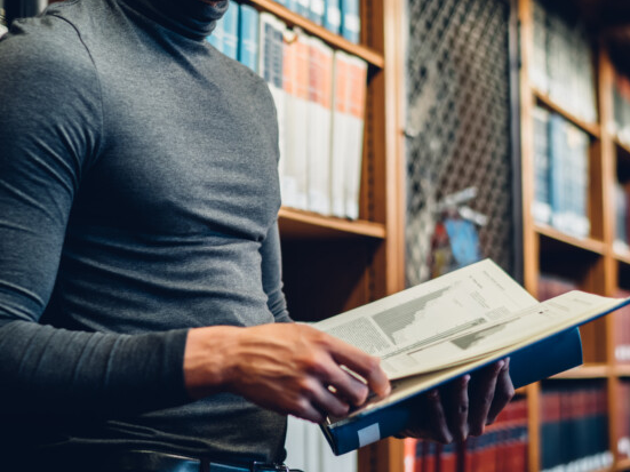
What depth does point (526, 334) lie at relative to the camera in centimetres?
91

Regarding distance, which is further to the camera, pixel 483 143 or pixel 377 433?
pixel 483 143

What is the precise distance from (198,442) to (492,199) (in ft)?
5.42

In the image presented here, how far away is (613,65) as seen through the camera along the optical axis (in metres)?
3.57

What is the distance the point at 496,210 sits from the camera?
252 cm

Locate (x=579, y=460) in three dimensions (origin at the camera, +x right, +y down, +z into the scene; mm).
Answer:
(834, 708, 2961)

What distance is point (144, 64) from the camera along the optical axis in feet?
3.37

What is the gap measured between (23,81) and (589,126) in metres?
2.60

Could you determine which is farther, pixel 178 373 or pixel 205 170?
pixel 205 170

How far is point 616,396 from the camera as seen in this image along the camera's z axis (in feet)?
10.6

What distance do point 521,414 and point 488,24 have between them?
106 cm

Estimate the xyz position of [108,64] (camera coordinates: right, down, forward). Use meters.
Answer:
(-0.22, -0.18, 0.97)

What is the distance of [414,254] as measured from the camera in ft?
6.93

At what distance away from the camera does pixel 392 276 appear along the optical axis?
6.23 feet

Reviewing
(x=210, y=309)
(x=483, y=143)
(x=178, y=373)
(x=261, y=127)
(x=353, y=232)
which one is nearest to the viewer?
(x=178, y=373)

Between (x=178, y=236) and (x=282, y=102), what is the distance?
694 millimetres

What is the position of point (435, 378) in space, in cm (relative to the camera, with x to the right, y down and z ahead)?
(11, 13, 86)

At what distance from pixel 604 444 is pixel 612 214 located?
2.63ft

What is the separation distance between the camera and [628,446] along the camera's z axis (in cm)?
348

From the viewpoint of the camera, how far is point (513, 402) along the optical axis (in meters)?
2.48

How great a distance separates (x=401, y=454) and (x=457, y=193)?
71 centimetres

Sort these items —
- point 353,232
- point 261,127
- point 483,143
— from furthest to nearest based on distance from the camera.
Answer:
1. point 483,143
2. point 353,232
3. point 261,127
